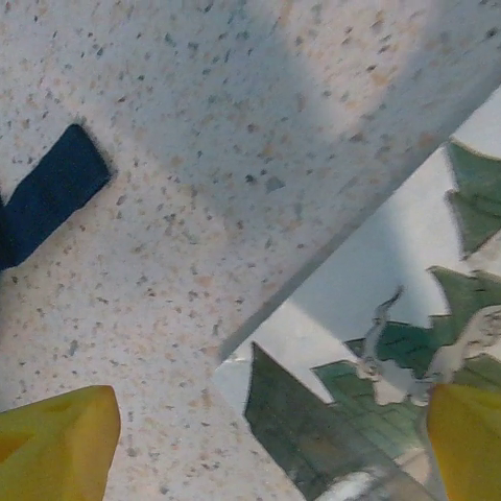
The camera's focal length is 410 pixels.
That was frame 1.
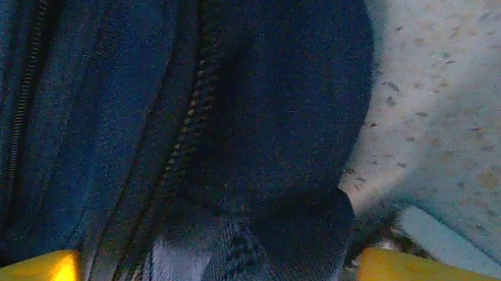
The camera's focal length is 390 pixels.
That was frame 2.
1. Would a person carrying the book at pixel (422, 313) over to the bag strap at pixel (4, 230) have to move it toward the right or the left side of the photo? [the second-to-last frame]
left
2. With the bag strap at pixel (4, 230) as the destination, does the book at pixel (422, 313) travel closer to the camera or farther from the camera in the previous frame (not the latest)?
farther
